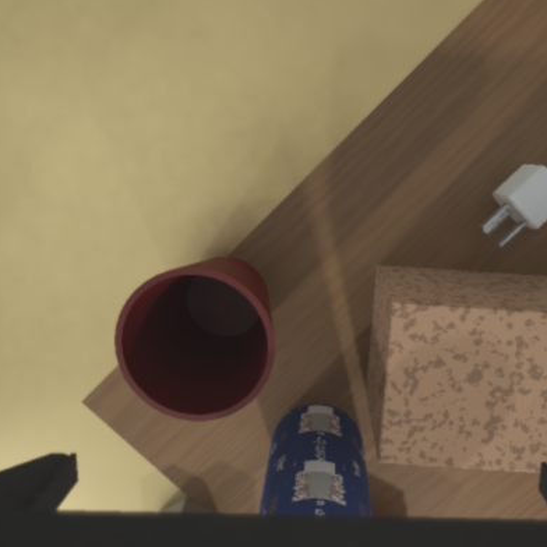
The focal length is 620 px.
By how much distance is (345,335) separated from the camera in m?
0.35

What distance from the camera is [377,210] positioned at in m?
0.34

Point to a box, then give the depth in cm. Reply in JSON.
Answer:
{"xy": [537, 373], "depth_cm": 26.0}

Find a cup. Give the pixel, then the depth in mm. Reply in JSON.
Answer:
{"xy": [197, 339], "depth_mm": 339}

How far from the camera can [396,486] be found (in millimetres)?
366

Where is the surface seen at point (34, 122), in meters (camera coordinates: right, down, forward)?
(-0.126, -0.080, 0.342)

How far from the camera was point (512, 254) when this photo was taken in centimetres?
33.4

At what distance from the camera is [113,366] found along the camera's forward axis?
0.37m

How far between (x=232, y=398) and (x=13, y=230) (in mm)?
166

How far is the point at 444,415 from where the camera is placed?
267 mm

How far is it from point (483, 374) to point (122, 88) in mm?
231

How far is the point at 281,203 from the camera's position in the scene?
339 mm

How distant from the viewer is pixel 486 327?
10.15 inches

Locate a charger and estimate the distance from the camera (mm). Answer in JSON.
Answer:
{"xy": [526, 200], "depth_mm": 295}

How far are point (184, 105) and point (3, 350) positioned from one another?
0.17m

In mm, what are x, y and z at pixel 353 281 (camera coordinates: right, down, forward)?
(45, 4, 344)
